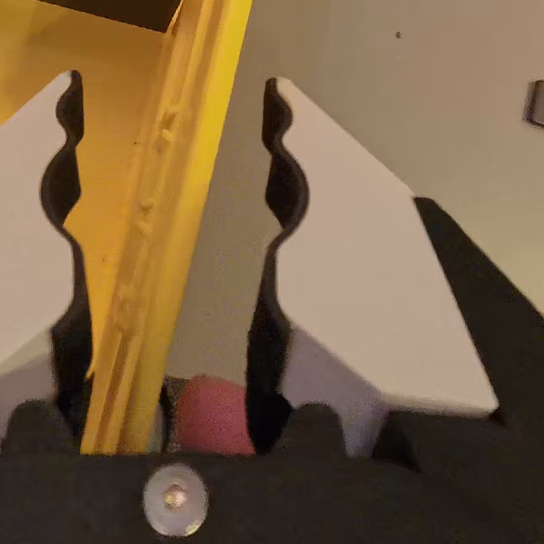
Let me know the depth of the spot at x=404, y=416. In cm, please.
about 7.1 centimeters
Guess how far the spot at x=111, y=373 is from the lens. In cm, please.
about 13.2 centimeters
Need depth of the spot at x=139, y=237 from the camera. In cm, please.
about 13.0 centimeters
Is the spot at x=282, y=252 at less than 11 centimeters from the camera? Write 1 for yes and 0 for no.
1
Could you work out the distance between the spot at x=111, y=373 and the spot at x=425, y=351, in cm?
about 8.1 centimeters
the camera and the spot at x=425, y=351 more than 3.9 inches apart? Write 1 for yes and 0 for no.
0
